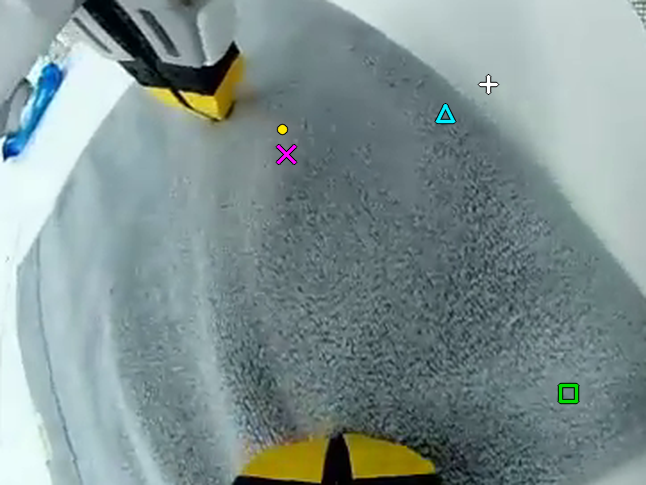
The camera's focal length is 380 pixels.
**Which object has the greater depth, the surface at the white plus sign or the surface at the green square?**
surface at the white plus sign

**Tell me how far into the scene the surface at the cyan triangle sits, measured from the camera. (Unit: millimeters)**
129

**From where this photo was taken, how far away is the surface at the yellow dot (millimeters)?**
159

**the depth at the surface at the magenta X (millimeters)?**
154

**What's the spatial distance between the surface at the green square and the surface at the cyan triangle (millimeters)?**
104

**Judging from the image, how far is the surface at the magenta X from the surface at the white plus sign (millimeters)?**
87

